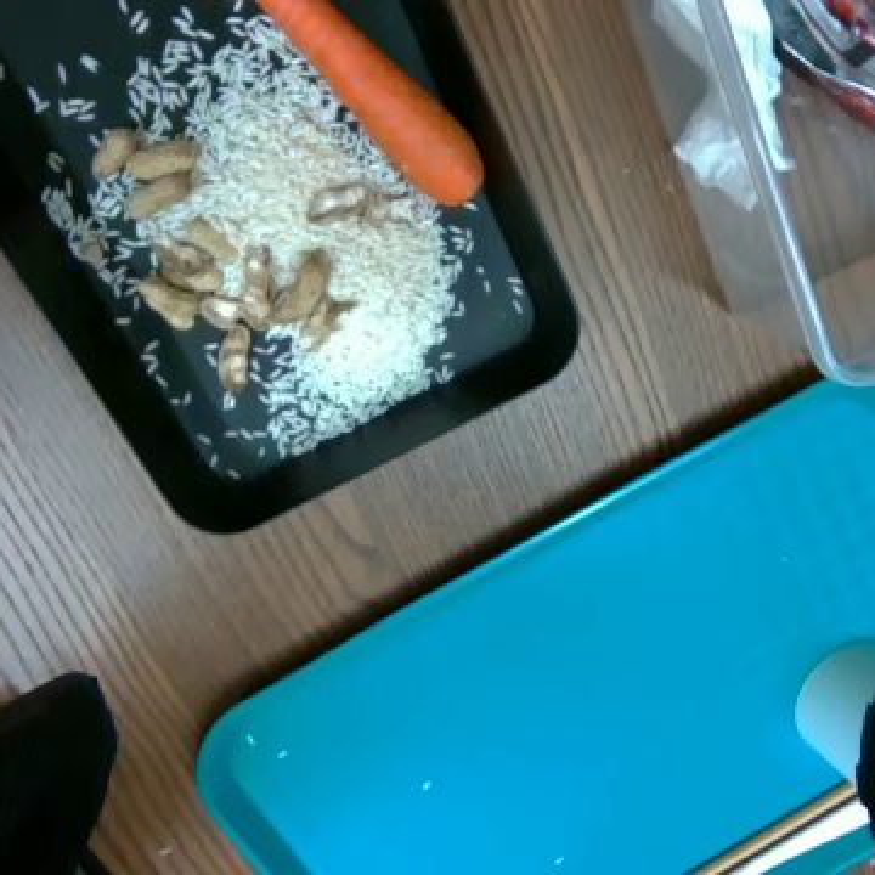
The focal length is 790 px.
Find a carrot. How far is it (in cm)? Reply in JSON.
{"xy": [419, 134], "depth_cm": 31.0}
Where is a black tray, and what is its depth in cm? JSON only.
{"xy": [229, 487], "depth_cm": 35.9}
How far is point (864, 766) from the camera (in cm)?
9.6
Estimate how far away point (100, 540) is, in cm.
36.2
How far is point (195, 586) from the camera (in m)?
0.376
